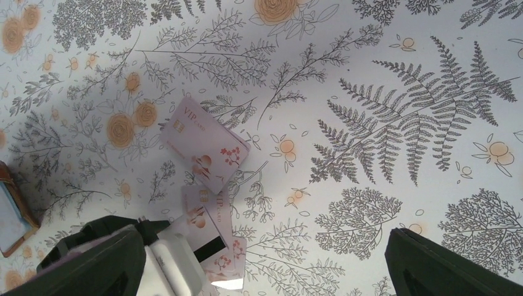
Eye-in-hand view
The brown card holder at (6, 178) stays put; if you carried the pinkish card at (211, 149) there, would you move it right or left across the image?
Left
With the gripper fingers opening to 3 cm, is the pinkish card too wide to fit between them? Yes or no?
Yes
